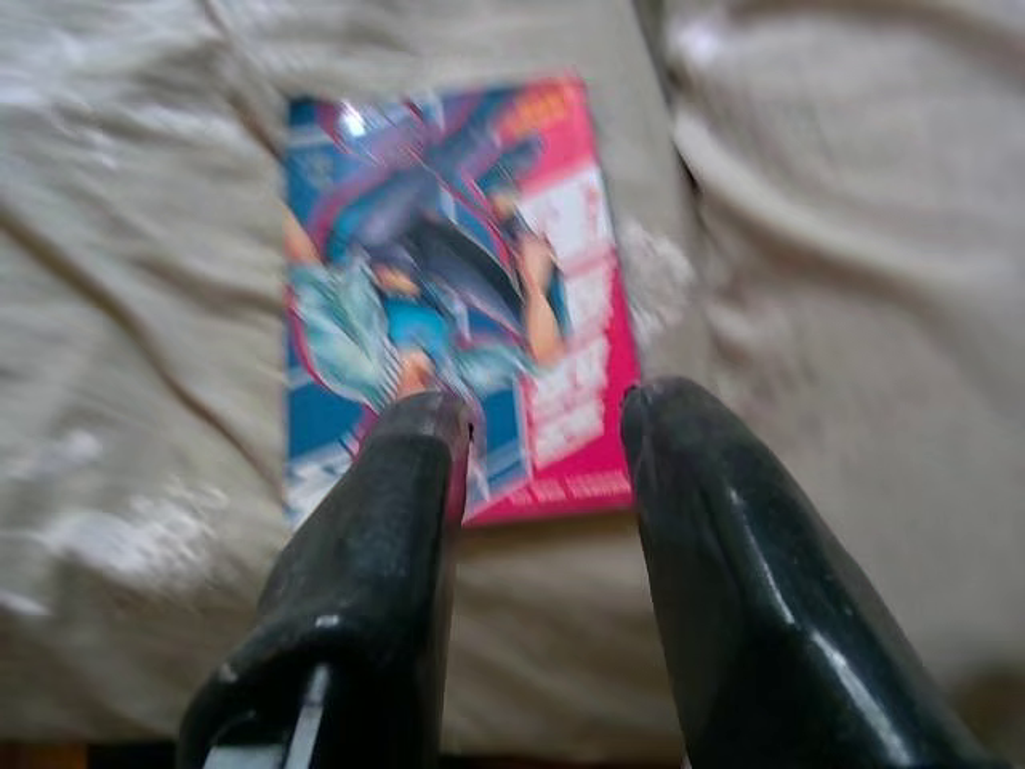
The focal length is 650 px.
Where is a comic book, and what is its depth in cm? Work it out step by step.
Position in the image: (450, 244)
Opposite edges: (287, 300), (623, 300)
Size in the image = 623 - 287 = 336 px
Physical size ~ 14.9 cm
Depth = focal length * physical size / size in the image = 650 * 14.9 / 336 = 28.8 cm
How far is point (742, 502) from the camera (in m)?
0.07
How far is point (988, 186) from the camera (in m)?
0.20
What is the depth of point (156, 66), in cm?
33.5
